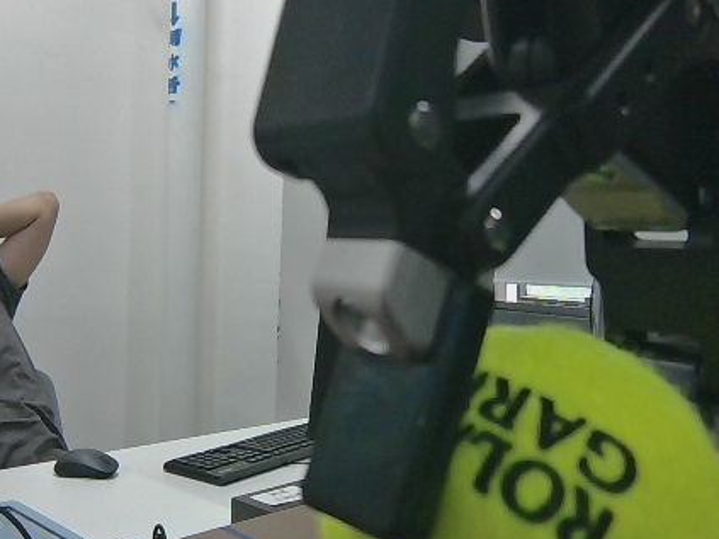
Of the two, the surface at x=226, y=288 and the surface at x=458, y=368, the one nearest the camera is the surface at x=458, y=368.
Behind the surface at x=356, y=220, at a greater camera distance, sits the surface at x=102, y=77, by 103 inches.
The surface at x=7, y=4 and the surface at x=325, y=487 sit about 109 inches from each other.
